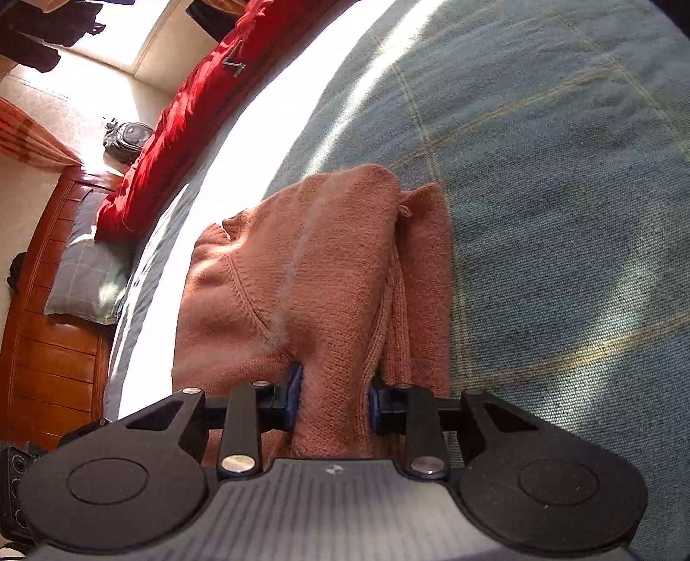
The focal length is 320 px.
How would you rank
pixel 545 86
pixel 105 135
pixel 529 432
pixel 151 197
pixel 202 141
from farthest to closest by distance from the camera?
pixel 105 135 → pixel 151 197 → pixel 202 141 → pixel 545 86 → pixel 529 432

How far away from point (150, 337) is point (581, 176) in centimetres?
68.2

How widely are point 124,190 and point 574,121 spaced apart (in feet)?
5.13

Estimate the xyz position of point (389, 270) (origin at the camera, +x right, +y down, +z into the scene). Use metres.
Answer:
(0.026, -0.013, 0.150)

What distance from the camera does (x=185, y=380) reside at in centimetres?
20.9

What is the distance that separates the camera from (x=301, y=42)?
0.46 m

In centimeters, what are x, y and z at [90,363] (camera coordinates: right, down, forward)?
(-103.1, 28.0, 105.9)

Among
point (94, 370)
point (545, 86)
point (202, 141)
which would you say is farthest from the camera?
point (94, 370)

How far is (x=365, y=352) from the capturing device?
127mm

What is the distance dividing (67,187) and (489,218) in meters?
1.90

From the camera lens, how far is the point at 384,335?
0.14 metres

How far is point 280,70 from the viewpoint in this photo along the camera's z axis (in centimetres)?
47.3

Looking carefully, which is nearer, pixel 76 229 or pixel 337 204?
pixel 337 204

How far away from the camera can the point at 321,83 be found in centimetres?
32.9

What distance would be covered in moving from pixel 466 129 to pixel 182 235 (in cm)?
58.2

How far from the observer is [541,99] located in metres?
0.13

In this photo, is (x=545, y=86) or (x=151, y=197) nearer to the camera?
(x=545, y=86)

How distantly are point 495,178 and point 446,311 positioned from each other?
0.253 feet

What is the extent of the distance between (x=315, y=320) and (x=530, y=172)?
0.13 m

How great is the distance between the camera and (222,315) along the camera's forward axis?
221mm

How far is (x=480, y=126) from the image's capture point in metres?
0.16

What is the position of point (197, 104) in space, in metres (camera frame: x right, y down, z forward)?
(-0.345, -0.488, 0.656)

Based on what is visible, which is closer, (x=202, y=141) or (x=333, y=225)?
(x=333, y=225)
